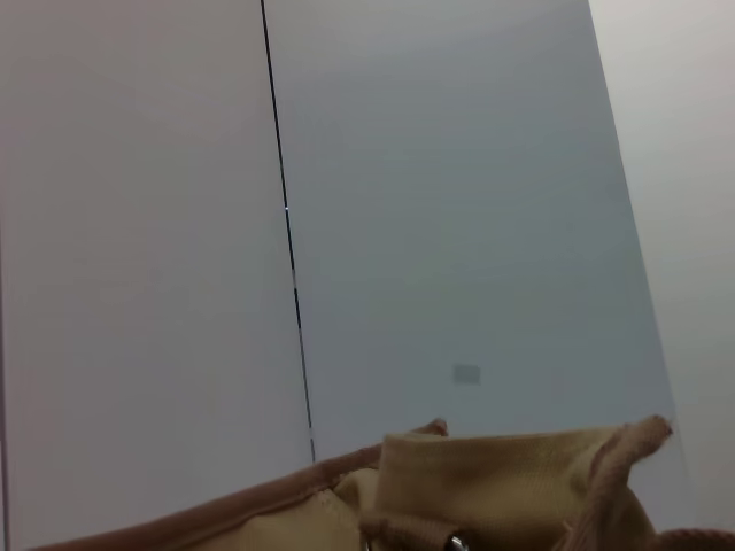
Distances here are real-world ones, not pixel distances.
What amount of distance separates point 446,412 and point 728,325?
89.0 centimetres

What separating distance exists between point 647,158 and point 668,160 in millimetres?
42

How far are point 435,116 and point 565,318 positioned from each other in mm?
276

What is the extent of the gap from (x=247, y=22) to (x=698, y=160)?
999 millimetres

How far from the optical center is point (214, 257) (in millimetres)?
731

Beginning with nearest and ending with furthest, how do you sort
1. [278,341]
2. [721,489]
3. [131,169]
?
[131,169], [278,341], [721,489]

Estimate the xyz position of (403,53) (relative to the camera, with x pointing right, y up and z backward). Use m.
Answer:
(0.053, 0.271, -0.843)

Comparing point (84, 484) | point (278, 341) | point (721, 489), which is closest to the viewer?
point (84, 484)

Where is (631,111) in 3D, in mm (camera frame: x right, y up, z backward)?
(579, 357, -1509)

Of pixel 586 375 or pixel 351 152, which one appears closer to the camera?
pixel 586 375

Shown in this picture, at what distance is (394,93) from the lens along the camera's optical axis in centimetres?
83.9

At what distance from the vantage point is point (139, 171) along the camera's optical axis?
660 mm

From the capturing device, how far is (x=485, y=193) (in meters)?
0.770

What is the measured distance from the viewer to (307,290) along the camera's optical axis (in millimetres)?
846

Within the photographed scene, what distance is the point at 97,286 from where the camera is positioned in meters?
0.584

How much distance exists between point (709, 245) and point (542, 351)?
2.880ft

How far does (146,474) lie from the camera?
587mm

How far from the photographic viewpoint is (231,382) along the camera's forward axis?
710mm

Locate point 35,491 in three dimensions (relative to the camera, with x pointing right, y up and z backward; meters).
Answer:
(-0.227, -0.150, -0.495)

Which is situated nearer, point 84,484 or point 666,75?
point 84,484

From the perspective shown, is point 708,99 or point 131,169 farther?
point 708,99

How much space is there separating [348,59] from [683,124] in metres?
0.902

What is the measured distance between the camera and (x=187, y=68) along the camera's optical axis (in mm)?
765
